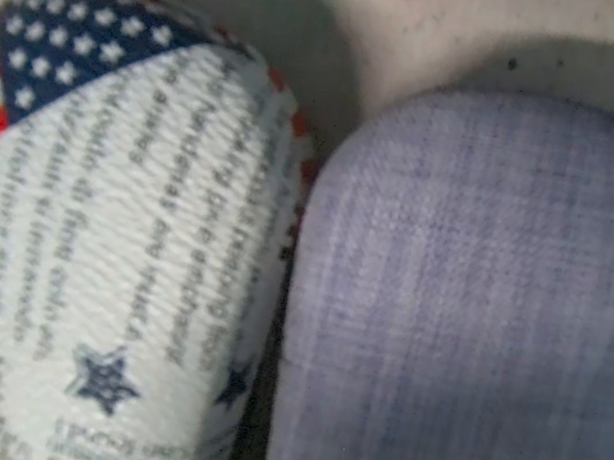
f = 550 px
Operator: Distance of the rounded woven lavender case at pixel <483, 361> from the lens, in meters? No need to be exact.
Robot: Estimated at 0.07 meters.
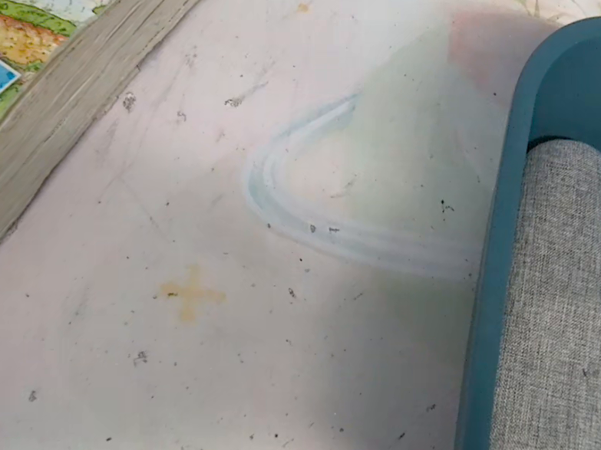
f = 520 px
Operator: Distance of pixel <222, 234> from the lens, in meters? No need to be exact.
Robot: Estimated at 0.24 meters.
